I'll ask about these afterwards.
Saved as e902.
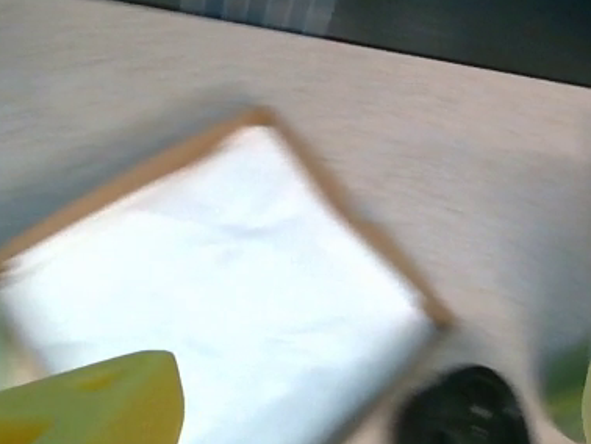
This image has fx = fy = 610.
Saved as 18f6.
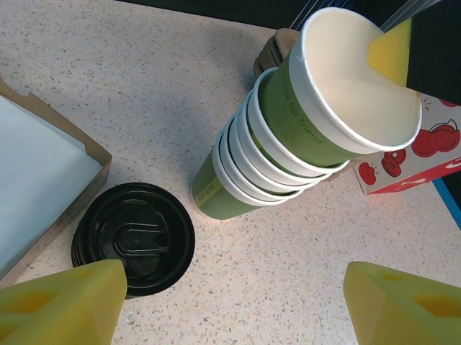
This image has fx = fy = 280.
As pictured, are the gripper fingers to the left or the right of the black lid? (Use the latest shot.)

right

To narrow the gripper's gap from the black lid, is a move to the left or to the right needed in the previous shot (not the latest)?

right

